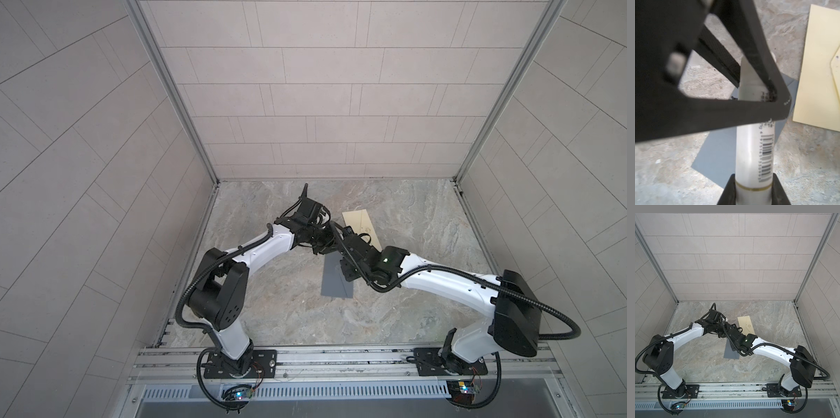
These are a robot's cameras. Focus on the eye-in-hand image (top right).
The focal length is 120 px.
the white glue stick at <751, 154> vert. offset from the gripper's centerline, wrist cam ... up: 35 mm
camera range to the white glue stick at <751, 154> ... 70 mm
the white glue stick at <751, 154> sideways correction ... right: 2 mm
